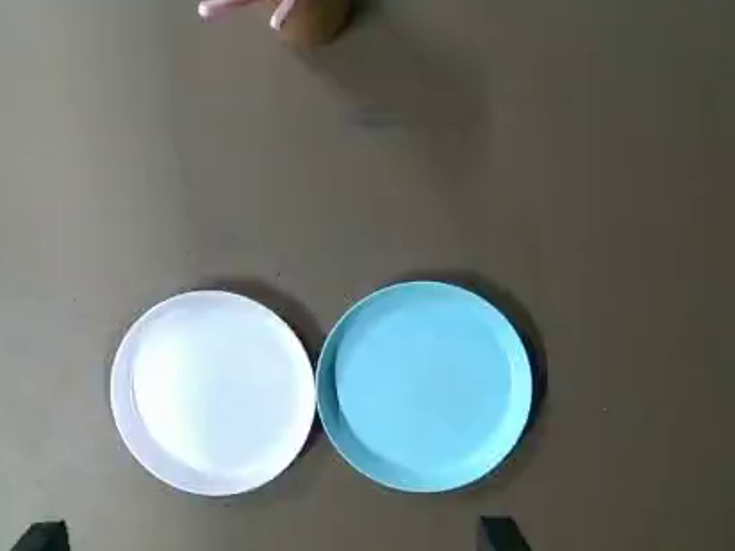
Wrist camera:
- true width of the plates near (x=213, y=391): 18.4 centimeters
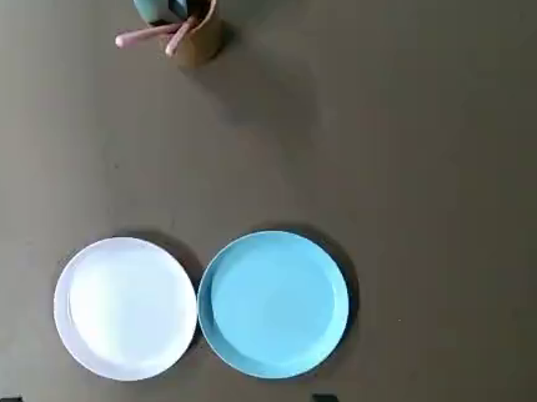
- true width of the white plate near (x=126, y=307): 18.4 centimeters
